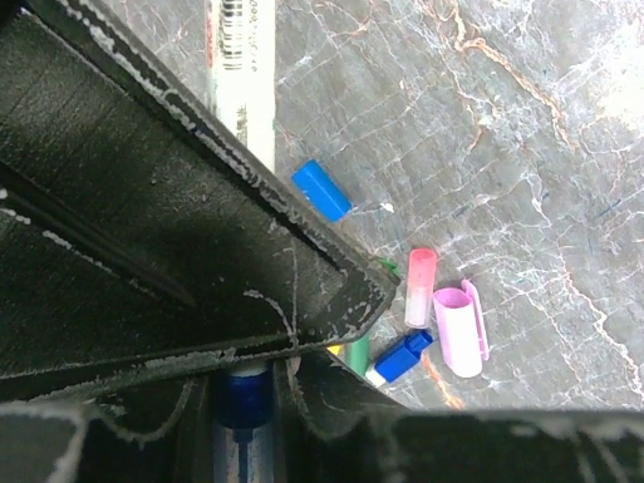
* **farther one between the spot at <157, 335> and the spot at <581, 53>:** the spot at <581, 53>
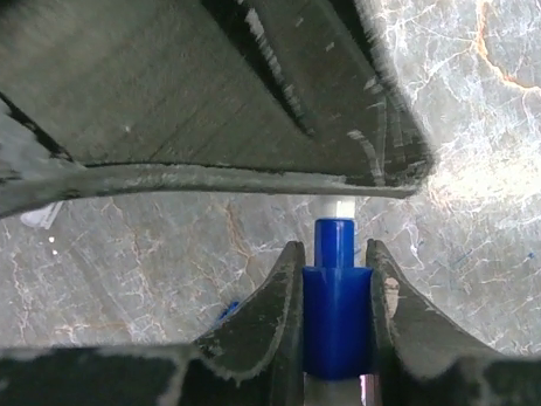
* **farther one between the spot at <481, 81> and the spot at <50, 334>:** the spot at <50, 334>
